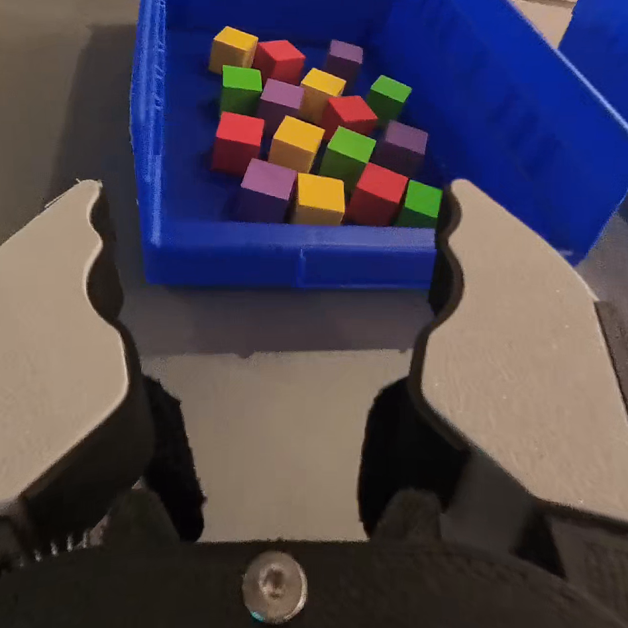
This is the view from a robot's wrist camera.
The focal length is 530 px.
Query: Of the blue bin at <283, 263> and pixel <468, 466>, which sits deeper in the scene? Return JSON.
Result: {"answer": "blue bin at <283, 263>"}
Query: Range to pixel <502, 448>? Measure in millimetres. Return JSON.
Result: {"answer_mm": 71}
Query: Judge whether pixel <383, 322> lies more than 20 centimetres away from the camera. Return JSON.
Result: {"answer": true}
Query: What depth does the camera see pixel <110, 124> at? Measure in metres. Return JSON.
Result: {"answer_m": 0.304}
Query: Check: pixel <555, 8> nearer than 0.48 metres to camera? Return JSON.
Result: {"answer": false}
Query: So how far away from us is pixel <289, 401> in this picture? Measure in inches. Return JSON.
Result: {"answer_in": 9.3}
